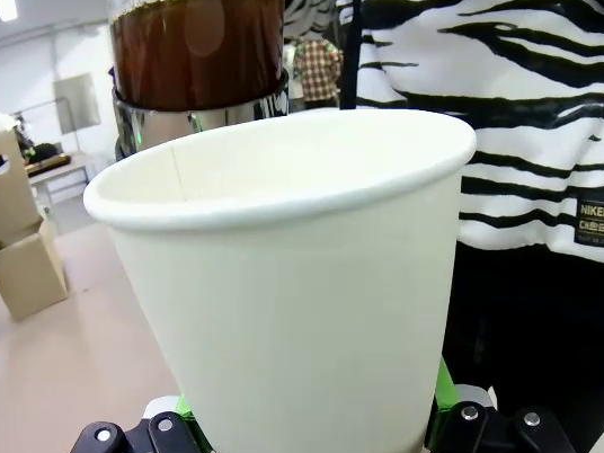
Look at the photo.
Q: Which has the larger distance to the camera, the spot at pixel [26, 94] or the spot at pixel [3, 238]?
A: I think the spot at pixel [26, 94].
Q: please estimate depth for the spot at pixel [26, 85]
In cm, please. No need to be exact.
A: Looks like 471 cm.
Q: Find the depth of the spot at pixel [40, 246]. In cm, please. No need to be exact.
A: 42 cm from the camera.
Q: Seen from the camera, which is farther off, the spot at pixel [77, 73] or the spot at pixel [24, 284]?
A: My answer is the spot at pixel [77, 73].
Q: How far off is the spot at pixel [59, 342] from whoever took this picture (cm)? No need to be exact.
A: About 36 cm.
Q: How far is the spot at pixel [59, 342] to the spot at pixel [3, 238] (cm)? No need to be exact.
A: It's about 22 cm.
